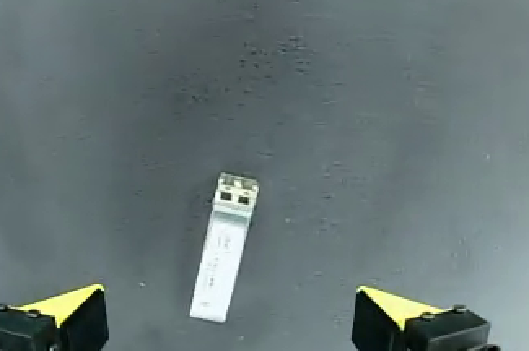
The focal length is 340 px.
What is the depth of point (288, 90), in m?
0.12
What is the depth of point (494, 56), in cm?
11.8
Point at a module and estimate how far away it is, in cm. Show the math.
Location: (222, 251)
Edge pixels: (203, 243), (243, 253)
Apparent size = √((243 − 203)² + (253 − 243)²) = 41 px
Physical size ≈ 1.4 cm
Distance from the camera = focal length × physical size ÷ apparent size = 340 × 1.4 ÷ 41 = 11.6 cm
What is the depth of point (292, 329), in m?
0.12
